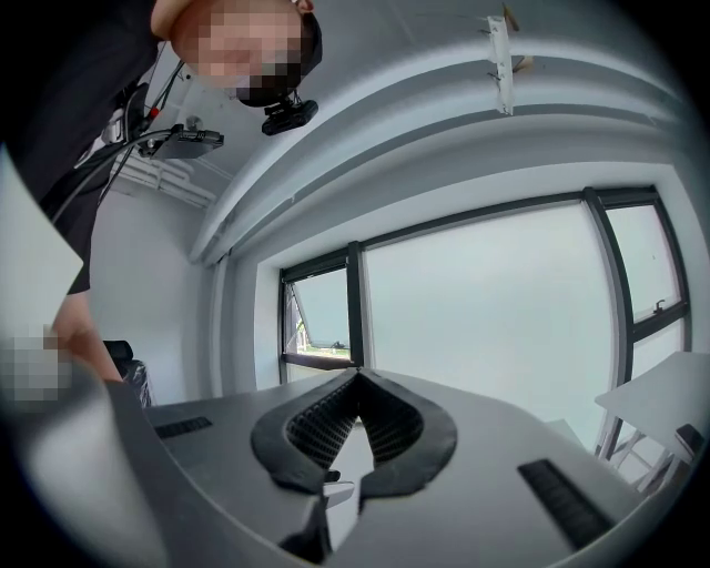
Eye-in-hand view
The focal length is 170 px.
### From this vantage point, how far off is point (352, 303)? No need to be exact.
approximately 112 centimeters

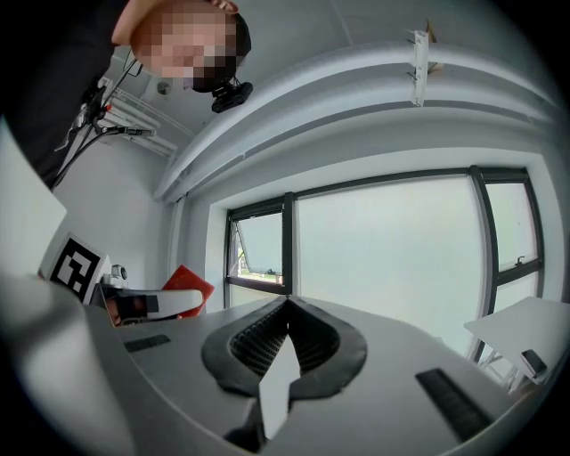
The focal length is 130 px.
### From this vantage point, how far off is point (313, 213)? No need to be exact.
approximately 116 centimeters

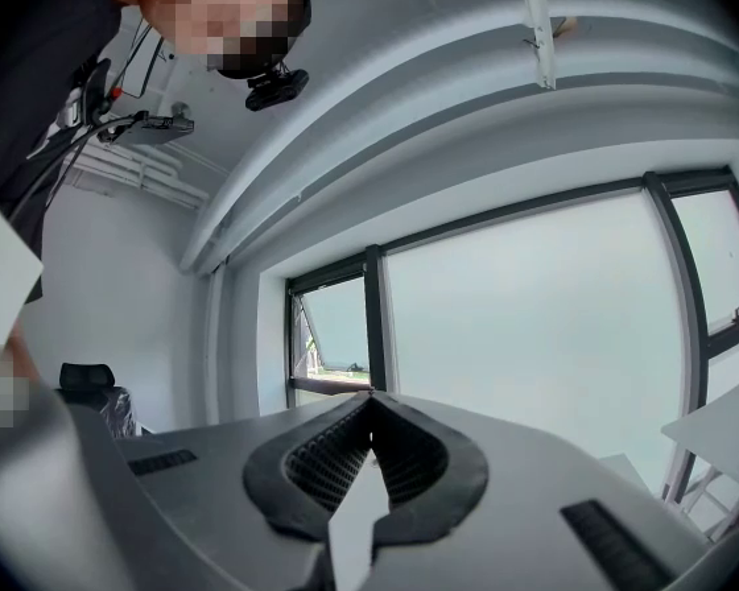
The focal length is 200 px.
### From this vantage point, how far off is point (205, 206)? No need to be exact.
approximately 174 centimeters

